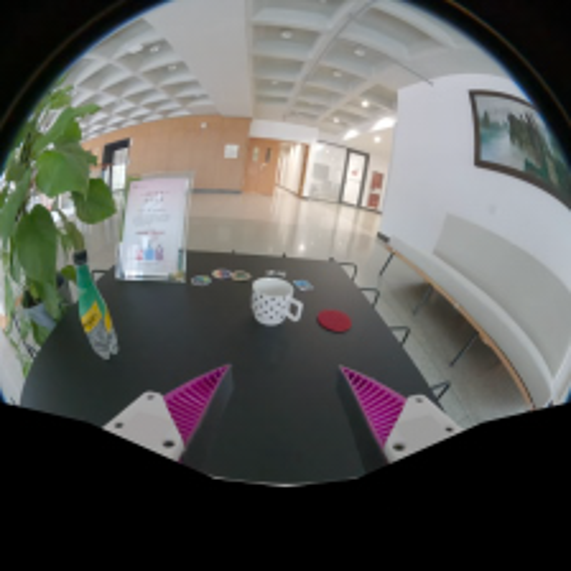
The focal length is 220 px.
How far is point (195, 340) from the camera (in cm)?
41.2
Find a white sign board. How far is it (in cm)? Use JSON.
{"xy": [156, 230], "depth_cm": 56.8}
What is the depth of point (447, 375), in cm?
83.7
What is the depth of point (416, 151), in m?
2.344
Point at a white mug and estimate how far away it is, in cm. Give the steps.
Position in the image: (274, 302)
Edges: (251, 300), (299, 300)
Size in the image = 299 - 251 = 48 px
True size ≈ 10.5 cm
Distance = focal length * true size / size in the image = 220 * 10.5 / 48 = 48.1 cm
